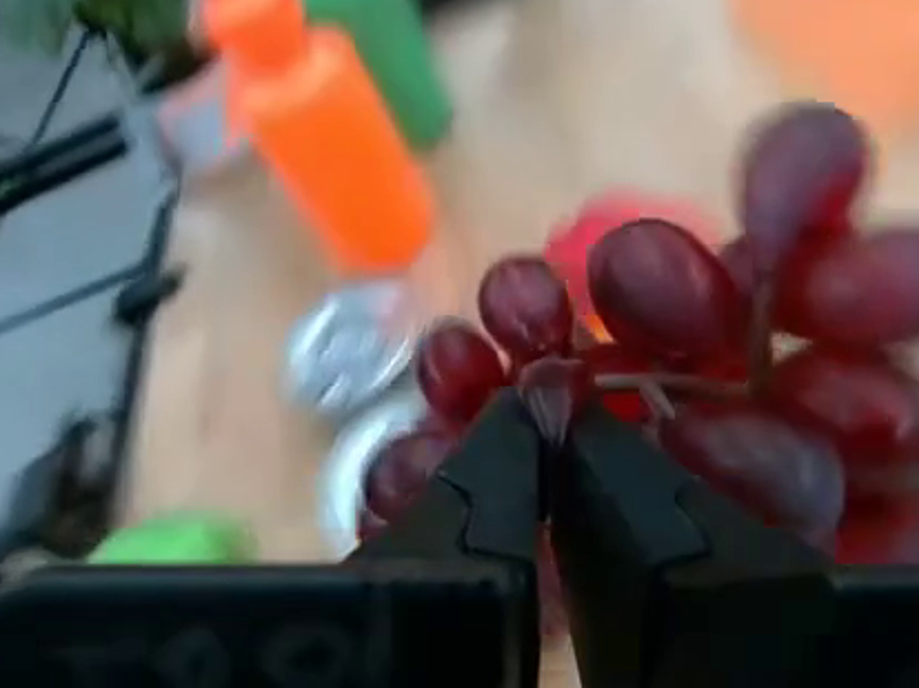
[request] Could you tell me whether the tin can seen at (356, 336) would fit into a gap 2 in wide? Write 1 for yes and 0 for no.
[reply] 0
